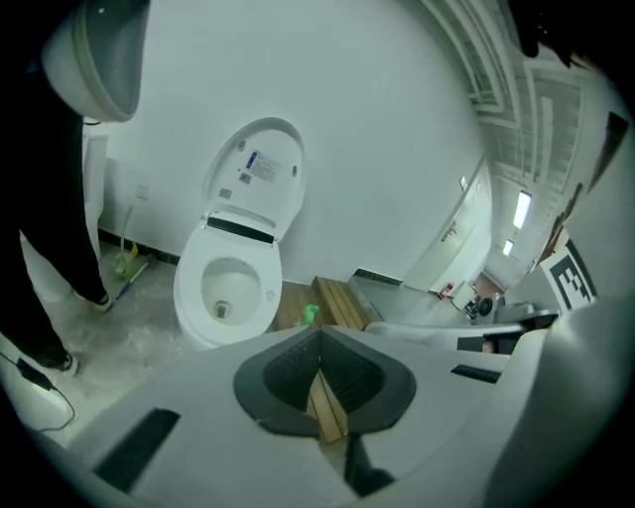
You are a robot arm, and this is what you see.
**Need depth of the spot at (367, 140) from the camera. (Unit: cm)**
73.9

**Estimate the camera's range to the spot at (385, 274). (Unit: cm)**
151.3

**Along the optical axis, what's the offset from the spot at (279, 290) to the spot at (376, 232) (cm)?**
62.0

